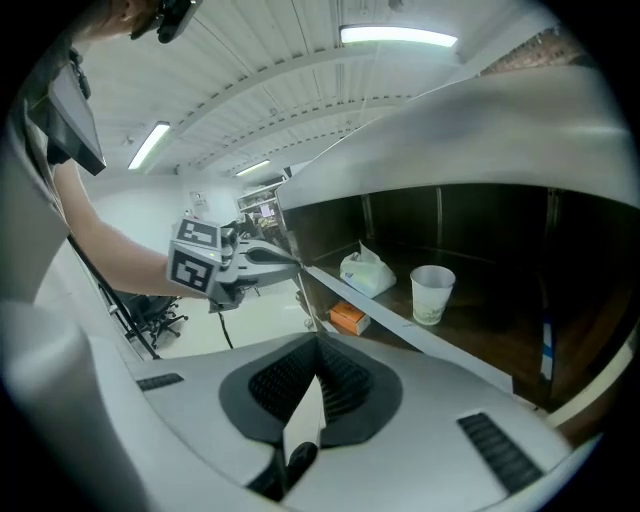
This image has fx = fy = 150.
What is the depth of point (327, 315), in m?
0.679
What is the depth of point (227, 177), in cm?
363.2
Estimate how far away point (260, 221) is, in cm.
357.8
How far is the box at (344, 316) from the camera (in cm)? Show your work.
Actual size ≈ 16.0 cm
Endpoints: (331, 308), (365, 328)
Size in the image = √((365 - 331)² + (328 - 308)²) = 39 px
Distance from the camera = focal length · actual size / size in the image = 150 · 16.0 / 39 = 61.5 cm
